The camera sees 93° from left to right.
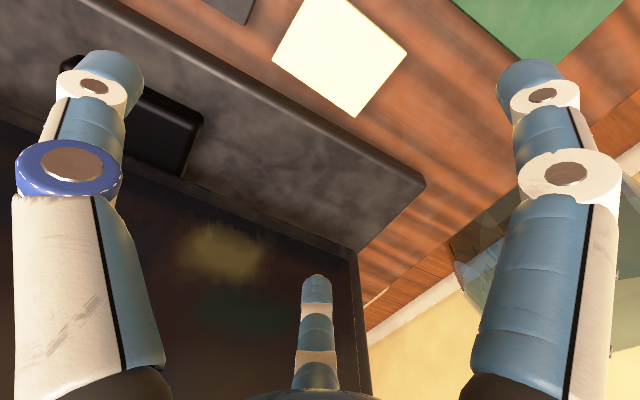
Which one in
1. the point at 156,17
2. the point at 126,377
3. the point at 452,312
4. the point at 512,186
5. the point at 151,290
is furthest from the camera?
the point at 452,312

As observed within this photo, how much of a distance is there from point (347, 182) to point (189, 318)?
0.277 meters

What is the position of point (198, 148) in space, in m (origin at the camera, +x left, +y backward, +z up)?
(0.169, -0.425, 0.072)

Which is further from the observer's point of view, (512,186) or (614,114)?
(614,114)

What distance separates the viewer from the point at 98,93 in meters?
0.085

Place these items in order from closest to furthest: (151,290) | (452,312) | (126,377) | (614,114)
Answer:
(126,377)
(151,290)
(614,114)
(452,312)

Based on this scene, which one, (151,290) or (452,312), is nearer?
(151,290)

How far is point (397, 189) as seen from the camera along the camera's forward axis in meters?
0.469

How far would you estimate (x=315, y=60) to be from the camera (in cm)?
36.7

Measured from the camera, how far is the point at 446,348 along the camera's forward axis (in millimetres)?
1705

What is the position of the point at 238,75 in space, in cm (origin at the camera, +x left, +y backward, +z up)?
(10.0, -37.4, 15.3)

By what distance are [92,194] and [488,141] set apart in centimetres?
50.5

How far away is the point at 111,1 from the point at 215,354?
383mm

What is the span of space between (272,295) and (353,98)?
26.4 centimetres

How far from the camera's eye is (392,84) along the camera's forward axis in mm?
407

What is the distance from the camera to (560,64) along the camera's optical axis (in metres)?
0.389

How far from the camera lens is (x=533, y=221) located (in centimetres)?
6.2

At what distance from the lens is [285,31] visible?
36.7 centimetres

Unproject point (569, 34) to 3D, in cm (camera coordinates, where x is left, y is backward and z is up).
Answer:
(-28.3, -34.6, 18.8)

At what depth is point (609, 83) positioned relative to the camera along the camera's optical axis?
0.404 meters

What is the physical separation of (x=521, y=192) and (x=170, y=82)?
0.399 metres

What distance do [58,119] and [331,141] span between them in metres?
0.357

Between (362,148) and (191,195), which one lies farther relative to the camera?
(362,148)
